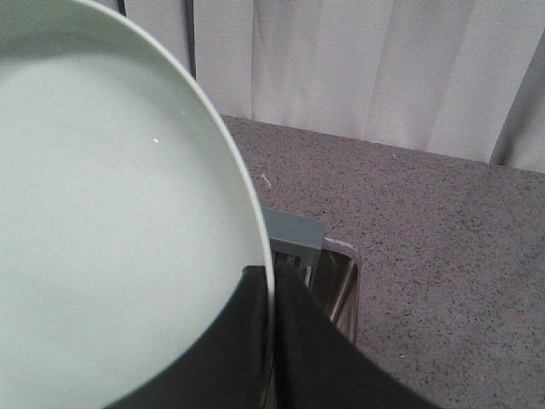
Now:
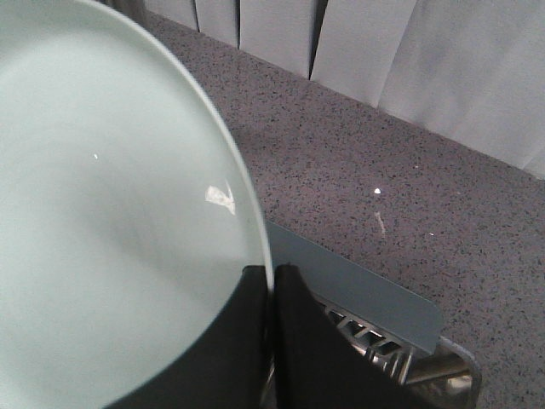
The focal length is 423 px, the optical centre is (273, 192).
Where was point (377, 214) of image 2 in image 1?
[263, 176]
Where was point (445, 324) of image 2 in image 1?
[327, 230]
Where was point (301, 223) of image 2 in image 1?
hidden
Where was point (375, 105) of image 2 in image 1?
[249, 116]
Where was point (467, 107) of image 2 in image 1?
[309, 98]
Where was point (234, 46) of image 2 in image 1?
hidden
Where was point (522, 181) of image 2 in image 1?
[363, 145]
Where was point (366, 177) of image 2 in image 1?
[251, 157]
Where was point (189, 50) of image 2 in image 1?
hidden
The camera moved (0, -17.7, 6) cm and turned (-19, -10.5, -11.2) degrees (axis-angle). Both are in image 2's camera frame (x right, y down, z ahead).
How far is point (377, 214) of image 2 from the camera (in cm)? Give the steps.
Match in image 1: (263, 176)
Lens distortion: small
Without the rotation = (263, 176) rotated by (19, 10.5, 11.2) degrees = (362, 34)
Parallax in y = 34 − 214 = -180 px
Pixels from centre = 34 − 192 = -158 px
Depth = (focal length × move down − pixels from centre × move ahead) / parallax = (423 × (-17.7) − (-158) × 6) / (-180) = (-7487.1 − (-948)) / (-180) = -6539.1 / (-180) = 36.3 cm
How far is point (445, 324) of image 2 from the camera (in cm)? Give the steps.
Match in image 1: (327, 230)
Lens distortion: small
Without the rotation = (327, 230) rotated by (19, 10.5, 11.2) degrees = (416, 105)
Parallax in y = 105 − 324 = -219 px
Pixels from centre = 105 − 192 = -87 px
Depth = (focal length × move down − pixels from centre × move ahead) / parallax = (423 × (-17.7) − (-87) × 6) / (-219) = (-7487.1 − (-522)) / (-219) = -6965.1 / (-219) = 31.8 cm
